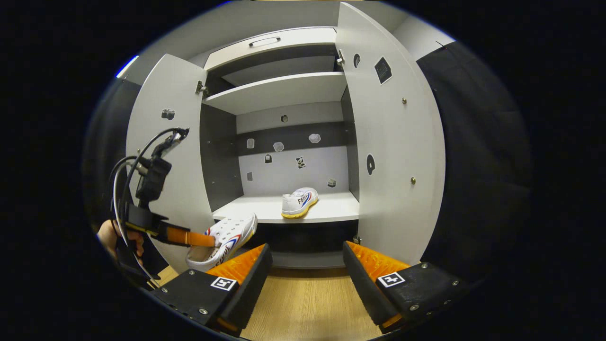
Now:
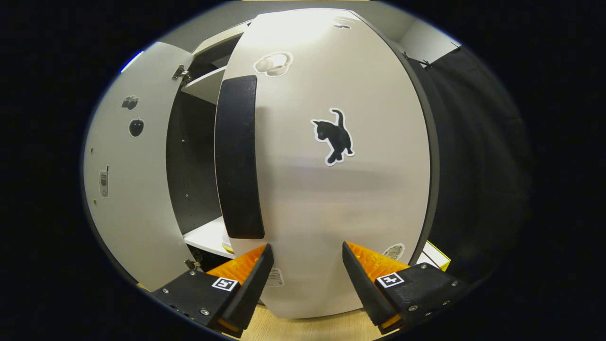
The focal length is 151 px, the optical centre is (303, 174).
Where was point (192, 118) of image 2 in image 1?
[212, 123]
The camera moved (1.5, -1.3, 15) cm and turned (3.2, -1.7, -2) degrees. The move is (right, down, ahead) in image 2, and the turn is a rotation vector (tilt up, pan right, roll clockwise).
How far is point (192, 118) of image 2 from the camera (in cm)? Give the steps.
Same point in image 1: (212, 123)
Lens distortion: too large to triangulate
Depth ≈ 33.3 cm
